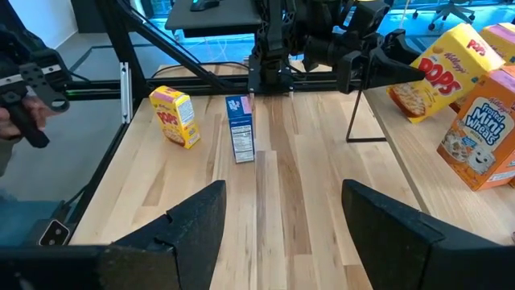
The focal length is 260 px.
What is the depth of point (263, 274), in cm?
39.2
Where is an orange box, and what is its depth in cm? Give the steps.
Position in the image: (476, 148)
Edge pixels: (475, 86), (475, 189)
Apparent size = 189 - 86 = 103 px
Physical size ≈ 12.1 cm
Depth = focal length * physical size / apparent size = 260 * 12.1 / 103 = 30.5 cm
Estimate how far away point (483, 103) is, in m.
0.280
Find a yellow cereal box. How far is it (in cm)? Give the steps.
Position in the image: (170, 101)
Edge pixels: (164, 86), (189, 147)
Apparent size = sqrt((189 - 164)^2 + (147 - 86)^2) = 66 px
Physical size ≈ 13.9 cm
Depth = focal length * physical size / apparent size = 260 * 13.9 / 66 = 54.8 cm
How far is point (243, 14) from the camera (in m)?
1.005
